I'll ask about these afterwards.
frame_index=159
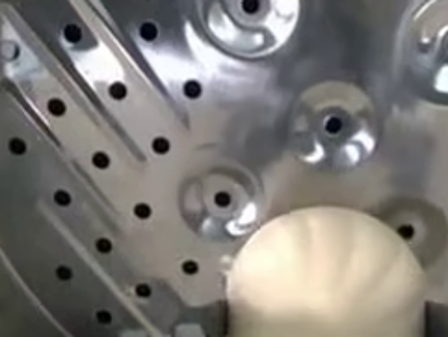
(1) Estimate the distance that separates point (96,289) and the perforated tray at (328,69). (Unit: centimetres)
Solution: 13 cm.
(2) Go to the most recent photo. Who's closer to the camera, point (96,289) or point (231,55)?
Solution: Point (231,55).
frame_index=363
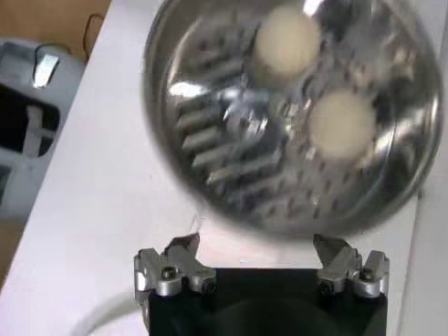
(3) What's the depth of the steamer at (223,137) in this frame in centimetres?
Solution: 34 cm.
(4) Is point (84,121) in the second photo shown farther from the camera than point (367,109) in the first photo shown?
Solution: Yes.
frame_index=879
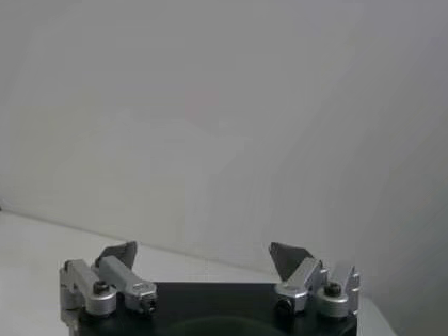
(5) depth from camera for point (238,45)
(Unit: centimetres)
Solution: 51 cm.
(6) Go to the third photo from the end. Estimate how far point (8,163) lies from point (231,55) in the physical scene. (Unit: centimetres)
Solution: 9 cm.
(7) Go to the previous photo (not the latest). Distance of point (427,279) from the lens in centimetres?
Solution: 48 cm.
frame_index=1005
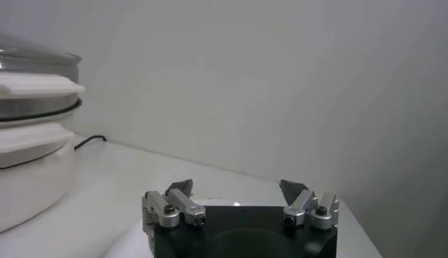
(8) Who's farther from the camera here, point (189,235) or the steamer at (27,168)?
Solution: The steamer at (27,168).
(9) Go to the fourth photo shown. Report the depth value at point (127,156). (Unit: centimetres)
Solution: 56 cm.
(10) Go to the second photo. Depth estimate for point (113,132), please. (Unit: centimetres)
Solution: 48 cm.
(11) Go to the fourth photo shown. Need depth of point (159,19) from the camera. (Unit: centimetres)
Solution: 54 cm.
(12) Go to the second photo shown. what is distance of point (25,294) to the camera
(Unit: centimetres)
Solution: 44 cm.
